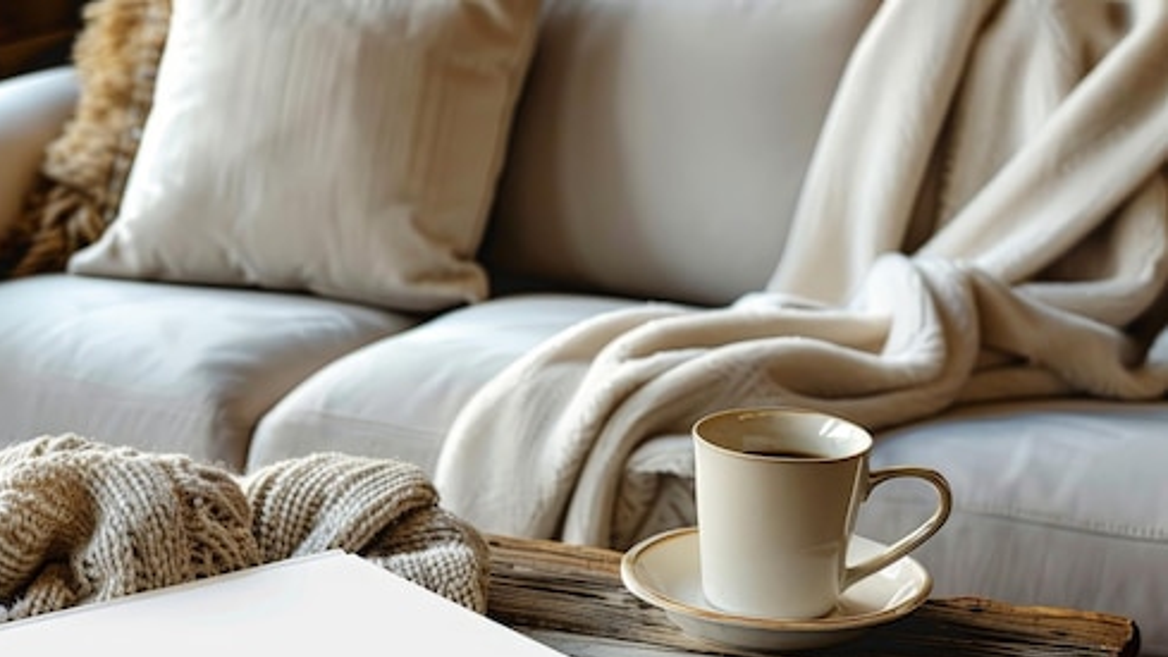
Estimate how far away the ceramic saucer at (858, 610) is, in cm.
162.8
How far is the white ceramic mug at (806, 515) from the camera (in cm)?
158.9
